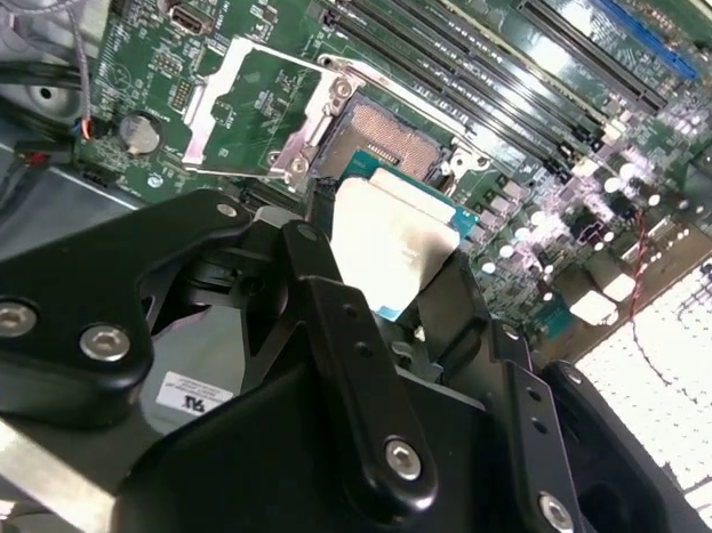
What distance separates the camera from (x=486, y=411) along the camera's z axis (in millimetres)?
95

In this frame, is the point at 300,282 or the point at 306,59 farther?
the point at 306,59

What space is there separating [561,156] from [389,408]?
0.688 ft

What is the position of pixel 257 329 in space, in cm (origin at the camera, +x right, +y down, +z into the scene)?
(-2.4, 1.5, 11.1)

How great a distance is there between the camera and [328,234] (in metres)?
0.123

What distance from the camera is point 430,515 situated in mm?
65

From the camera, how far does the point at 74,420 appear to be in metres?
0.060

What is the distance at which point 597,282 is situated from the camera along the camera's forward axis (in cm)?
26.1

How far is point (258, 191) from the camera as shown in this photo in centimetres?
24.7

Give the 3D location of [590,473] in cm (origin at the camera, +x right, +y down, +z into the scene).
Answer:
(5.2, 4.6, 10.0)

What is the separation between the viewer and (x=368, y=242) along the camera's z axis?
15.1 cm

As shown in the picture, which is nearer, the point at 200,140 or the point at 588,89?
the point at 200,140

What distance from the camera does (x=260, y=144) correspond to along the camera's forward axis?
0.237 meters

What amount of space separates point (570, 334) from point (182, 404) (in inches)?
9.04

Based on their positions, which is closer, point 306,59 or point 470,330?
point 470,330

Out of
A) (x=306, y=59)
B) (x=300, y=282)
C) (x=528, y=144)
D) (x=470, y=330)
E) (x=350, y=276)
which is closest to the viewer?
(x=300, y=282)

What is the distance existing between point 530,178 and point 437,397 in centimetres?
18.8

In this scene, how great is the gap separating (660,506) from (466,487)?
42 mm

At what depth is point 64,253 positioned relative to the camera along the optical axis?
73 millimetres

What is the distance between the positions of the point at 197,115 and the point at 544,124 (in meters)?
0.166

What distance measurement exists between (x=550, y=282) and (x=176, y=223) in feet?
0.815

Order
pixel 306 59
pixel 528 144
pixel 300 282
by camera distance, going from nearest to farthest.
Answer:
pixel 300 282 < pixel 306 59 < pixel 528 144

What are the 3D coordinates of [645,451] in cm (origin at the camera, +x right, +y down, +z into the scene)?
(6.4, 4.1, 10.0)
